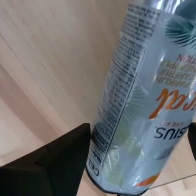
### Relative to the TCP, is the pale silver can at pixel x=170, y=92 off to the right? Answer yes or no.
Yes.

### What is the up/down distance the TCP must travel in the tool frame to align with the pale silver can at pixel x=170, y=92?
It's 3.0 centimeters up.

